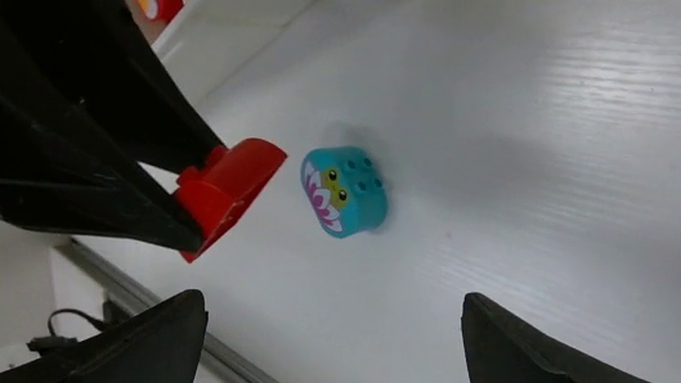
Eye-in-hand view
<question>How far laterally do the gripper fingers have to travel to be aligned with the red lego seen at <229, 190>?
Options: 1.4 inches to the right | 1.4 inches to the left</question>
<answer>1.4 inches to the left</answer>
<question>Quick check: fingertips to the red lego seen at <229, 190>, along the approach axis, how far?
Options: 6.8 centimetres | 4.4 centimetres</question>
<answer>4.4 centimetres</answer>
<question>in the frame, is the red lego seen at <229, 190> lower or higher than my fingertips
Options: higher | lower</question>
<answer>higher</answer>
